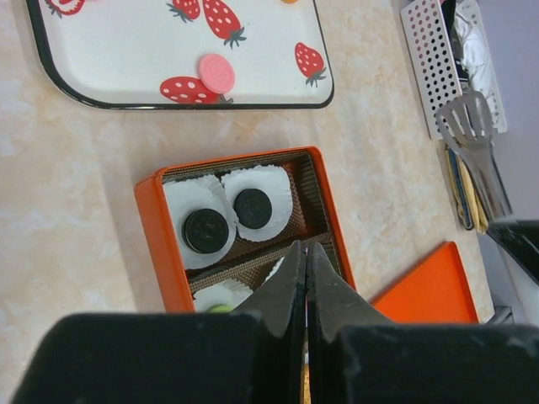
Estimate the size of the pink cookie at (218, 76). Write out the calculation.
Real size ≈ 4.5 cm
Edge pixels: (203, 56), (229, 90)
Size in pixels = √((229 − 203)² + (90 − 56)²) = 43 px
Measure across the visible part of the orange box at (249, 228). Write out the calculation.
Real size ≈ 21.2 cm
Edge pixels: (147, 242), (337, 216)
Size in pixels = √((337 − 147)² + (242 − 216)²) = 192 px
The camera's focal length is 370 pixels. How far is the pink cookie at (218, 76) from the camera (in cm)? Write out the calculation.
Depth = focal length × real size / size in pixels = 370 × 4.5 / 43 = 38.7 cm
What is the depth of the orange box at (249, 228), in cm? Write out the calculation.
Depth = focal length × real size / size in pixels = 370 × 21.2 / 192 = 40.9 cm
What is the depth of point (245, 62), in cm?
44.7
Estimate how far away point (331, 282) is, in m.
0.099
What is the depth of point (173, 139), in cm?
37.6
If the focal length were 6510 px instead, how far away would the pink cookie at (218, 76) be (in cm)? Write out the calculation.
Depth = focal length × real size / size in pixels = 6510 × 4.5 / 43 = 681.3 cm
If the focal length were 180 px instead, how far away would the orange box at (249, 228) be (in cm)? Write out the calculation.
Depth = focal length × real size / size in pixels = 180 × 21.2 / 192 = 19.9 cm
